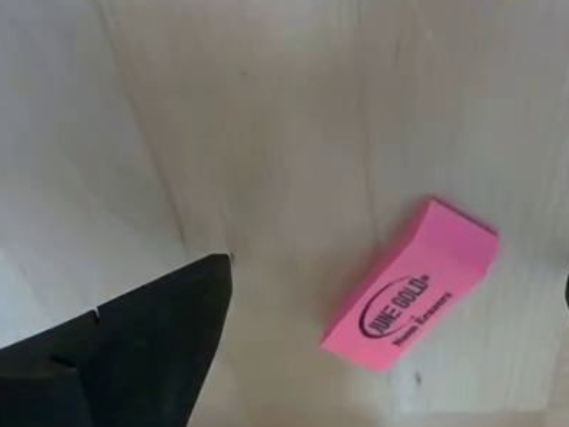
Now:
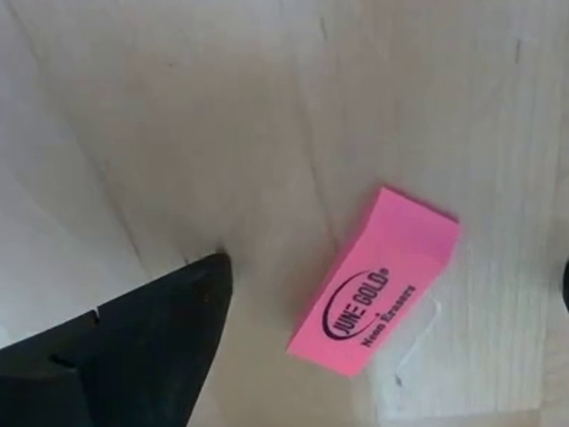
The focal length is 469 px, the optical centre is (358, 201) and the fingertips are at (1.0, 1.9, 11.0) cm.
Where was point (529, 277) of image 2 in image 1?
[553, 288]
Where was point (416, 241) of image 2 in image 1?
[458, 252]
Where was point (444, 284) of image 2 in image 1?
[476, 292]
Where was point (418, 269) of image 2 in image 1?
[457, 277]
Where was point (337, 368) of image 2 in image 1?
[366, 364]
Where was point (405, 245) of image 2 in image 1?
[448, 254]
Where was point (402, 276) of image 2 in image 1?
[441, 283]
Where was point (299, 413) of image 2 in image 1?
[321, 404]
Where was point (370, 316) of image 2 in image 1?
[405, 318]
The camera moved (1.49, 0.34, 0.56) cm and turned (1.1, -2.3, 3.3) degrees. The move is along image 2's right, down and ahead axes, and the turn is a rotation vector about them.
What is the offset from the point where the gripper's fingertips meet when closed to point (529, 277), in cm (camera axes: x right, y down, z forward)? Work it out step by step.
Same point in image 1: (553, 288)
Lens distortion: small
Corrected for the turn = (553, 288) rotated by (-1.1, 2.3, -3.3) degrees = (581, 287)
Disparity in x = 581 - 529 = 52 px
Pixels from centre = 581 - 358 = 223 px
Depth = (focal length · move right - pixels from centre · move ahead) / disparity = (469 · 1.49 - 223 · 0.56) / 52 = (698.81 - 124.88) / 52 = 573.93 / 52 = 11.0 cm
Right of the camera = (x - centre x) · depth / focal length = (529 - 358) · 11.0 / 469 = 4.0 cm
Down from the camera = (y - centre y) · depth / focal length = (277 - 201) · 11.0 / 469 = 1.8 cm
Offset = (right, down, depth) - fingertips = (4.0, 1.8, 11.0) - (1.0, 1.9, 11.0) = (3.0, -0.1, 0.0) cm
Between the fingers? maybe
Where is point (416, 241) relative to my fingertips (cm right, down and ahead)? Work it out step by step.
Same point in image 1: (458, 252)
Lens distortion: small
Corrected for the turn = (458, 252) rotated by (-1.1, 2.3, -3.3) degrees = (481, 255)
Disparity in x = 481 - 416 = 65 px
Pixels from centre = 481 - 358 = 123 px
Depth = (focal length · move right - pixels from centre · move ahead) / disparity = (469 · 1.49 - 123 · 0.56) / 65 = (698.81 - 68.88) / 65 = 629.93 / 65 = 9.7 cm
Right of the camera = (x - centre x) · depth / focal length = (416 - 358) · 9.7 / 469 = 1.2 cm
Down from the camera = (y - centre y) · depth / focal length = (241 - 201) · 9.7 / 469 = 0.8 cm
Offset = (right, down, depth) - fingertips = (1.2, 0.8, 9.7) - (1.0, 1.9, 11.0) = (0.2, -1.1, -1.3) cm
Between the fingers? maybe
